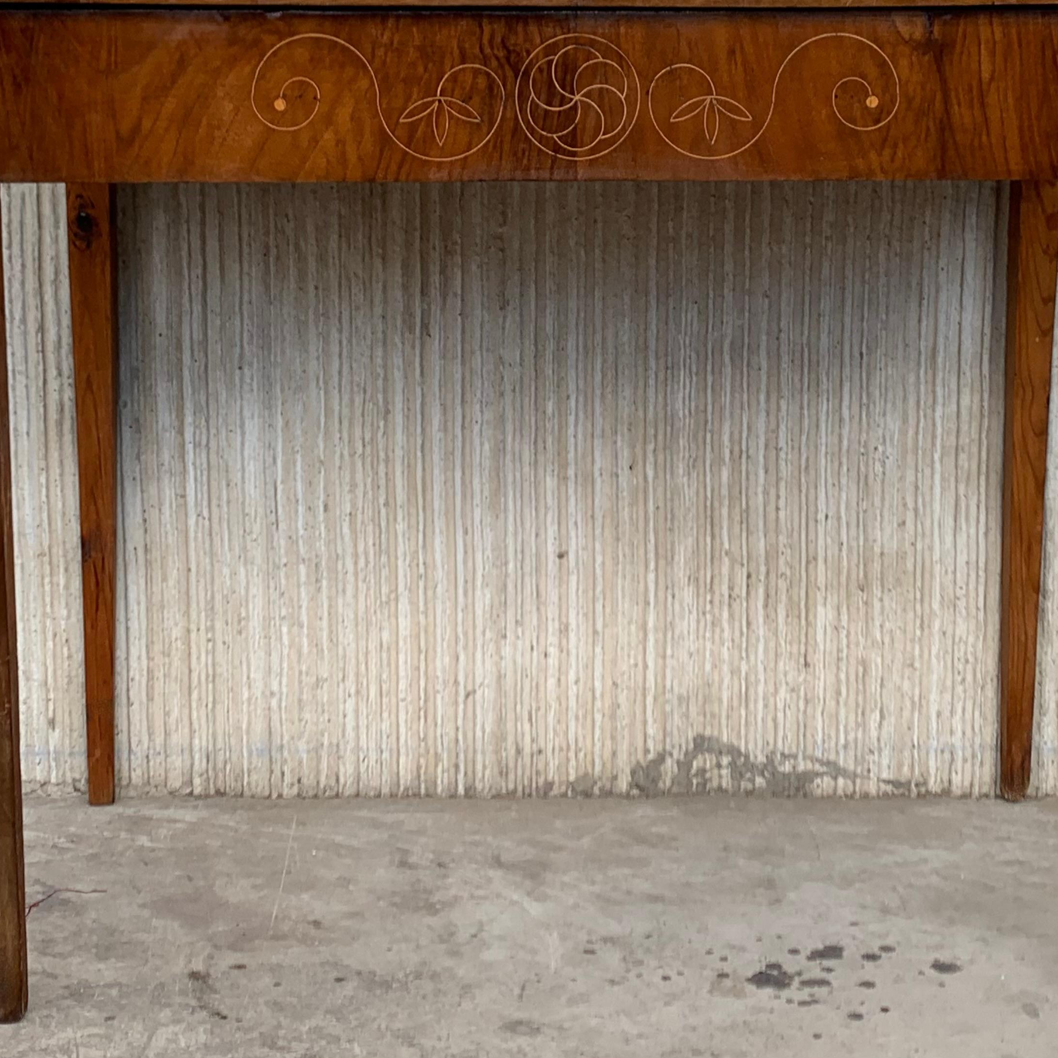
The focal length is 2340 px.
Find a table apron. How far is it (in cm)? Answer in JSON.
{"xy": [574, 98], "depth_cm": 168.5}
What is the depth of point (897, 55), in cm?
168.0
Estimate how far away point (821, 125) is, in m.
1.691
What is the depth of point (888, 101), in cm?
168.7
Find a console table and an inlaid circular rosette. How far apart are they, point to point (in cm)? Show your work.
Console table: pixel (580, 123), depth ≈ 169.2 cm
Inlaid circular rosette: pixel (577, 96), depth ≈ 168.5 cm
Difference in the image plane ≈ 1.9 cm
Depth difference = 169.2 − 168.5 = 0.7 cm
Straight-line distance = √(difference in the image plane² + depth difference²) = √(1.9² + 0.7²) = 2.0 cm
